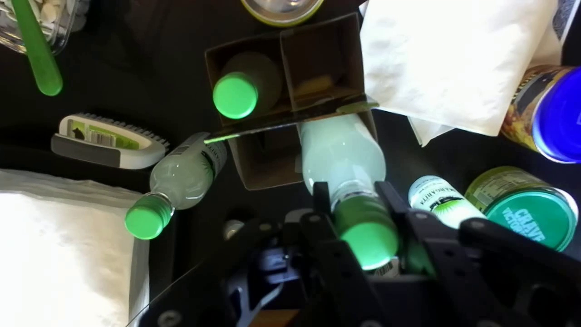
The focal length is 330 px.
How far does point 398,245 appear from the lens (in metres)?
0.136

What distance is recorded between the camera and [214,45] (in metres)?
0.342

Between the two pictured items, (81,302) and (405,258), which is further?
(81,302)

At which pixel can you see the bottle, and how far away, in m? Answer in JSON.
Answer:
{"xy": [342, 150], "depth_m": 0.176}

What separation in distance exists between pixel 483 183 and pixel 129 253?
1.237 feet

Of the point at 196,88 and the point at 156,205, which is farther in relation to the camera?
the point at 196,88

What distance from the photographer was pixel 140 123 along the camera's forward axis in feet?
1.221

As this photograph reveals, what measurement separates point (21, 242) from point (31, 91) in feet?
0.532

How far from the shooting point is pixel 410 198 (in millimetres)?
385

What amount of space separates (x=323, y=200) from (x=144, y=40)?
0.294 meters

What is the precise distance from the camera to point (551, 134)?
30.0 centimetres

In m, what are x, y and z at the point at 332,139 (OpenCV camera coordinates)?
(0.022, -0.014, 0.183)

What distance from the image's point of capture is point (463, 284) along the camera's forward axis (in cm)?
8.4

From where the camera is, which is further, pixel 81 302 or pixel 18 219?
pixel 81 302

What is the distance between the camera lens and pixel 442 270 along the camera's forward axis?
91 millimetres

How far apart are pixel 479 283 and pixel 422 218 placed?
4.3 cm

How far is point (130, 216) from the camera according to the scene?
0.220m

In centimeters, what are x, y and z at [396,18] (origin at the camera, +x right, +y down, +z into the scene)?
(10.1, -14.3, 32.5)
